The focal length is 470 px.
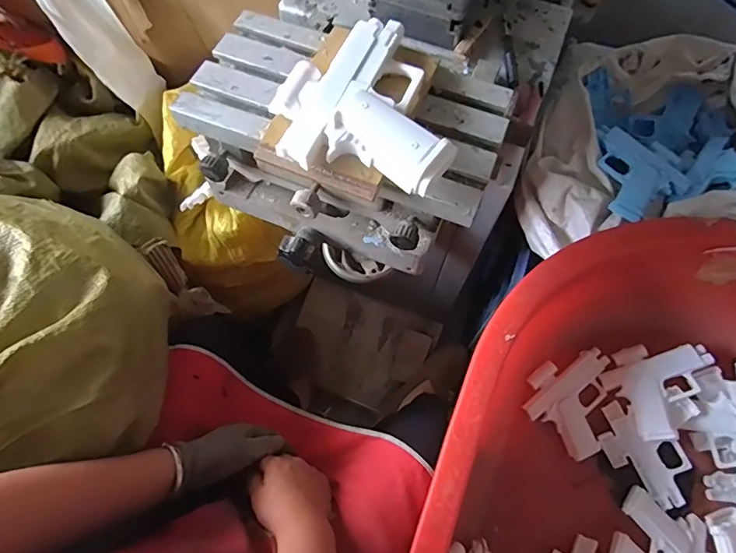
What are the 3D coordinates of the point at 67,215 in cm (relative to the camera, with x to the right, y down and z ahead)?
(-39.5, -8.0, 61.7)

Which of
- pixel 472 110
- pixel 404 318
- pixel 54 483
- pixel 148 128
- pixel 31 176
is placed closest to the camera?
pixel 472 110

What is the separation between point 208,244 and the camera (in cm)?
79.9

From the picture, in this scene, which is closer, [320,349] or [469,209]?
[469,209]

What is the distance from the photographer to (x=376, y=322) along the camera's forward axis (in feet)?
3.58

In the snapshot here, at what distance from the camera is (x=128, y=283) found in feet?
1.79

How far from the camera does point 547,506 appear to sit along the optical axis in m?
0.63

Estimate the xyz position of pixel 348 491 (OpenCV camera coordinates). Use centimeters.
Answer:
(-2.2, 24.6, 53.8)

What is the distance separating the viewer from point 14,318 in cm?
46.5

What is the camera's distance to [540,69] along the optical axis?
18.38 inches

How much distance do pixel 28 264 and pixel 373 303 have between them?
0.71 meters

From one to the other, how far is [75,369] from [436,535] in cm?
39.1

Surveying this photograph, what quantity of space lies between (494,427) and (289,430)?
0.28 metres

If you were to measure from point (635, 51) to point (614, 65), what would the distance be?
3.2 centimetres

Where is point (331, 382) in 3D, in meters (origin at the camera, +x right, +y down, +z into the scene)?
(-0.082, 0.240, 1.064)

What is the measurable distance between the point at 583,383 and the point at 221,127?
0.58 m

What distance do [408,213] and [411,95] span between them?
0.08 meters

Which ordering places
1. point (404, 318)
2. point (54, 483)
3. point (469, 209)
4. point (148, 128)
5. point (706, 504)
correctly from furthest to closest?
1. point (404, 318)
2. point (148, 128)
3. point (706, 504)
4. point (54, 483)
5. point (469, 209)

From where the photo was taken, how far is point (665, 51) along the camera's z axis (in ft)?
2.23

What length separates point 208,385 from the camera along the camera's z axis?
0.61 meters

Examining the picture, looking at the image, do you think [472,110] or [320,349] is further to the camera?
[320,349]

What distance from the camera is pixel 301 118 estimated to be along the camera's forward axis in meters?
0.32
